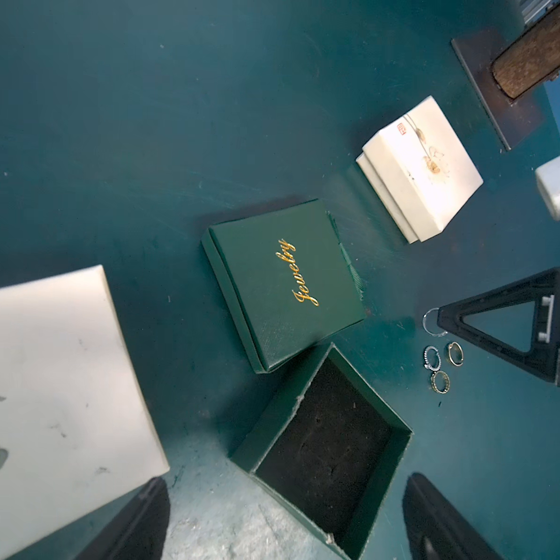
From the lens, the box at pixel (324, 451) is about 179mm away.
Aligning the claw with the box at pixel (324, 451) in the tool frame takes 20mm to the right and 67mm down.
